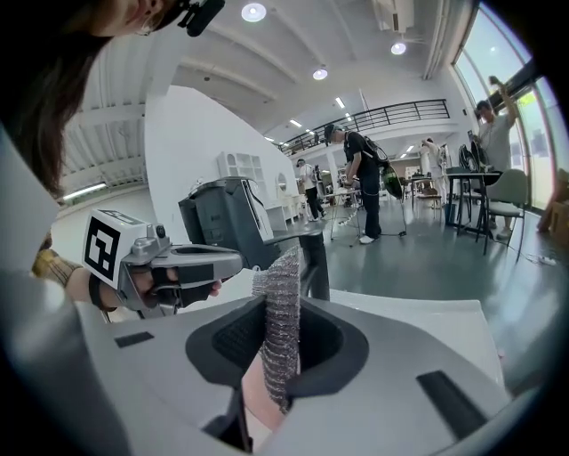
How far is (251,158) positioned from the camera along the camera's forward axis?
8.789 ft

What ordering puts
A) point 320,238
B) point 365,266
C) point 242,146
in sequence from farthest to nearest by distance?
1. point 242,146
2. point 365,266
3. point 320,238

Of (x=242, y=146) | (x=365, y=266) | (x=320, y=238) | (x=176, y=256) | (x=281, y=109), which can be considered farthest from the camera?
(x=281, y=109)

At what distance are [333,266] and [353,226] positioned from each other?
130.3 centimetres

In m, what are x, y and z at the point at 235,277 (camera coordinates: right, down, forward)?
(-0.176, 0.182, 0.488)

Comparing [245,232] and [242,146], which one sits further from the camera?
[242,146]

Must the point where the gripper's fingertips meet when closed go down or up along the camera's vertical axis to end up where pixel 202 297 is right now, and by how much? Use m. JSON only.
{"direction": "down", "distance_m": 0.048}

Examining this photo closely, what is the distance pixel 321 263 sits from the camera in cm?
23.2

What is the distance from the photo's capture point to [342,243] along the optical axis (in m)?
1.685

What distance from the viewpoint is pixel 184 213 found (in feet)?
4.895

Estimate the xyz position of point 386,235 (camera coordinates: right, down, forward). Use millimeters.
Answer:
(1418, 73, 1537)

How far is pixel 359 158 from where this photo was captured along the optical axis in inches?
48.91

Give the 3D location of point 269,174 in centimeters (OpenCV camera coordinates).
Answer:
(-28.8, -145.1, 331.9)

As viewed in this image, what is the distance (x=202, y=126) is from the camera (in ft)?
6.383

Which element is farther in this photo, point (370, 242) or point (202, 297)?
point (370, 242)

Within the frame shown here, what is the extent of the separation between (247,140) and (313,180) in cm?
188.8

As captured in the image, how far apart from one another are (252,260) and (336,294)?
111.8 cm

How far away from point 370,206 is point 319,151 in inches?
177.08

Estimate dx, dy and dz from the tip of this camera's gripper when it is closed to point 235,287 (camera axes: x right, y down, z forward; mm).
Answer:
(-153, 146, 329)

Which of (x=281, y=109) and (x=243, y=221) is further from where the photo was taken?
(x=281, y=109)

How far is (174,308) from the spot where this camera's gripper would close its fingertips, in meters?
0.135

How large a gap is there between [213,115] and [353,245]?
3.509 m

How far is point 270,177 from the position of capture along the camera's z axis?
10.953 ft

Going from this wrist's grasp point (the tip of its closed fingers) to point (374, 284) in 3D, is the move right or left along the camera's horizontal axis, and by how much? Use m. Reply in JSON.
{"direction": "right", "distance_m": 0.724}

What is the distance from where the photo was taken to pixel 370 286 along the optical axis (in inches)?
33.99

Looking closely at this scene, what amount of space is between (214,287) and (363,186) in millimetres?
1672

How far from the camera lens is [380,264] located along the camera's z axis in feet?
3.470
